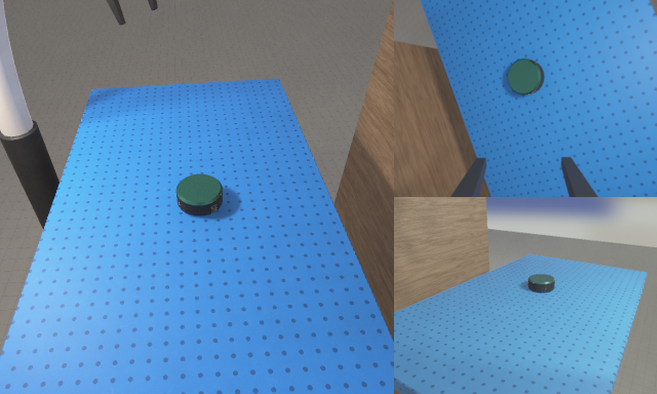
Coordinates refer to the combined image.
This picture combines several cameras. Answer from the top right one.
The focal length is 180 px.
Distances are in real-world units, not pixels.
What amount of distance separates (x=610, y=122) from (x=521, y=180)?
10.67 inches

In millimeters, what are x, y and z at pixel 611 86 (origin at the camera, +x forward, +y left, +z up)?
(382, -181, 26)

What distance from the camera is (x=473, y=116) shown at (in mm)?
531

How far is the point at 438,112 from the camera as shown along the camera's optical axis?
80.1 centimetres

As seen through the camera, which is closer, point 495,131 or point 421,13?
point 495,131

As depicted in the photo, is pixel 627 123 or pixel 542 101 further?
pixel 542 101

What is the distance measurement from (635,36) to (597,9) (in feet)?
0.310

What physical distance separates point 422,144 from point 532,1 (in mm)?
629

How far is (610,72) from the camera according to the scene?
1.249 ft

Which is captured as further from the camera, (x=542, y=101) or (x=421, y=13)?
(x=421, y=13)

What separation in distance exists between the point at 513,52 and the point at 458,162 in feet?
1.907

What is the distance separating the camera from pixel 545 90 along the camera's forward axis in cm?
43.9

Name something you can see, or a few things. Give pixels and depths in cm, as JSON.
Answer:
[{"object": "can", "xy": [525, 76], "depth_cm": 41.8}]

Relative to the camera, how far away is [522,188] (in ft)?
1.605

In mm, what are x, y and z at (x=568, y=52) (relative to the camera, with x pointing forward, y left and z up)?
(410, -97, 105)

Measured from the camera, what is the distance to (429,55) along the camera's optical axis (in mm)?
873

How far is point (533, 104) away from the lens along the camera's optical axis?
1.489 feet

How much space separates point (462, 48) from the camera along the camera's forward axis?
0.524m
